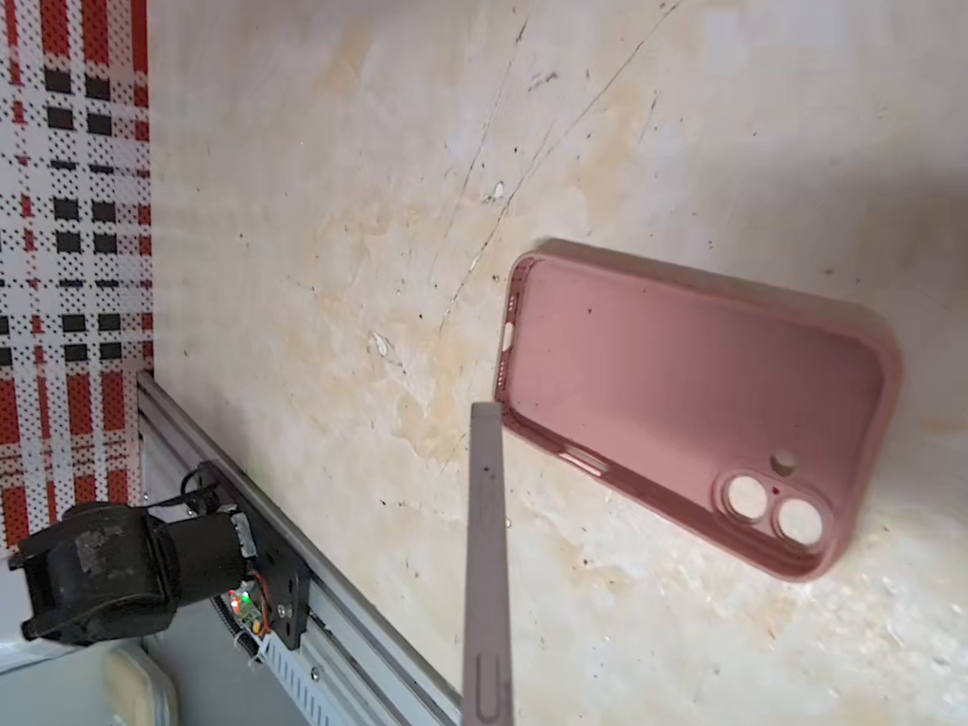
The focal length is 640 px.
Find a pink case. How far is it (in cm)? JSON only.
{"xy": [695, 382], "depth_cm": 22.4}
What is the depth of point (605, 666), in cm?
27.0
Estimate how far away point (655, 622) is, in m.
0.249
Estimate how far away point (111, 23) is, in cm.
62.1
